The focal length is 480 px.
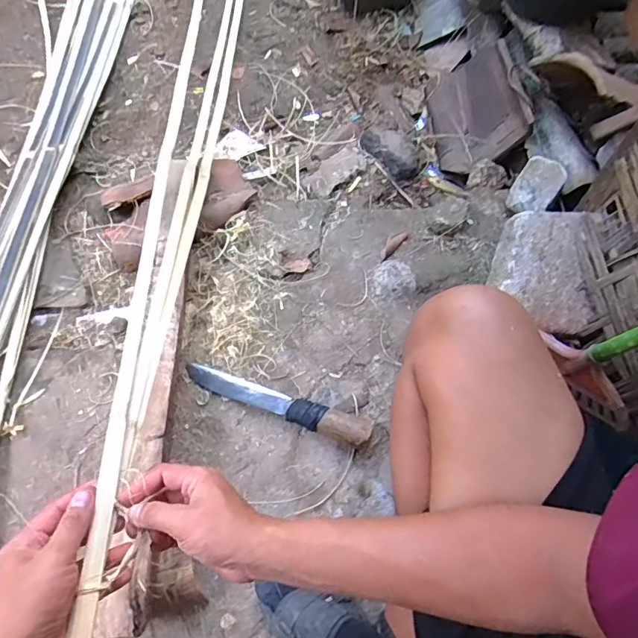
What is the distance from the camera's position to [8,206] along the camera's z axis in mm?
941

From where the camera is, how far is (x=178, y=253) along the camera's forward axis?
0.689 metres

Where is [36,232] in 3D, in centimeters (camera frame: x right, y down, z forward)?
(-53.3, -16.3, 90.9)

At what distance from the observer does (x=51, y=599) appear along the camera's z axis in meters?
0.349

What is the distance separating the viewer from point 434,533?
1.238 feet

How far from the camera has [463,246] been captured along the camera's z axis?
2.862ft

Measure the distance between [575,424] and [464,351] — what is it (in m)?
0.118

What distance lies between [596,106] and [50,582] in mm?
1120

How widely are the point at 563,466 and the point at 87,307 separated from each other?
0.796 metres

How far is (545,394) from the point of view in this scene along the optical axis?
42.2 centimetres

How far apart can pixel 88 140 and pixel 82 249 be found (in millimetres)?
305

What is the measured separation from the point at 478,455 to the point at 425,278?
1.444 ft

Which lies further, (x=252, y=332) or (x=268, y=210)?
(x=268, y=210)

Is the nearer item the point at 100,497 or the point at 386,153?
the point at 100,497

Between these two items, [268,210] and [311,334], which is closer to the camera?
[311,334]

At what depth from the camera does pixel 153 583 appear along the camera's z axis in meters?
0.575

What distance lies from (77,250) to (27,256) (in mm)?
87

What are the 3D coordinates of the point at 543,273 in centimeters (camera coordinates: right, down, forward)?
(34.9, -7.1, 74.7)

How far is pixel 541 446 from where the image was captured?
41.1 cm

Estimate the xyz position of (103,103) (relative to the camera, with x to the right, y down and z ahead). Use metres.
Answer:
(-0.503, -0.503, 1.127)

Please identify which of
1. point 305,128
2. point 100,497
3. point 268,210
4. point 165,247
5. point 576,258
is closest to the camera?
point 100,497

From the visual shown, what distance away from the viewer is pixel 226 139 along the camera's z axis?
1.073 metres

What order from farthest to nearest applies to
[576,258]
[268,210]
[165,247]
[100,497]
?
[268,210] > [576,258] > [165,247] > [100,497]
